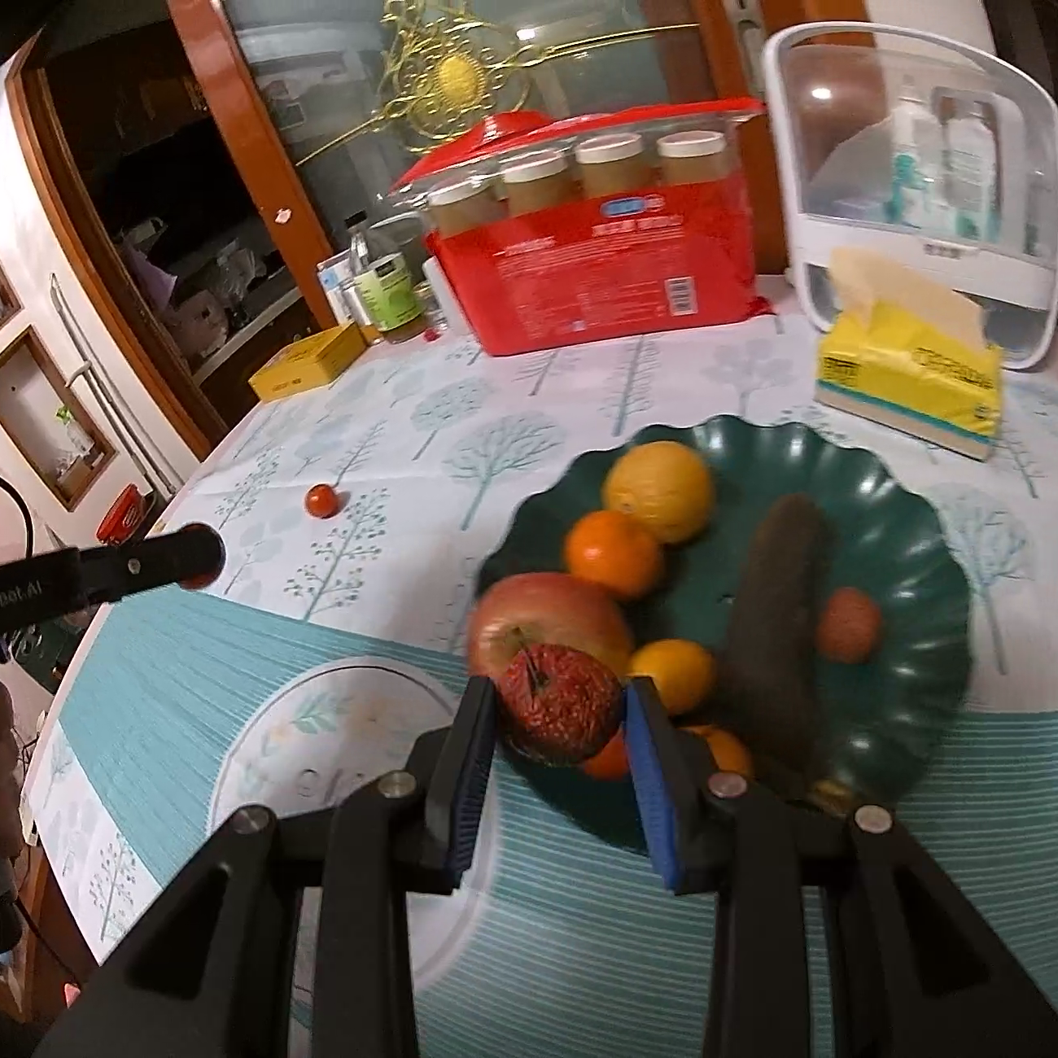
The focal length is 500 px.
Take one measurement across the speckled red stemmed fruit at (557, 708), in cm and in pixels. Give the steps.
Real size ≈ 3.0 cm
Opposite edges: (557, 644), (557, 766)
Size in pixels = 766 - 644 = 122 px
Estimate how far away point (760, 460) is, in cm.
27.2
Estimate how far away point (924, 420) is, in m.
0.254
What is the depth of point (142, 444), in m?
1.169
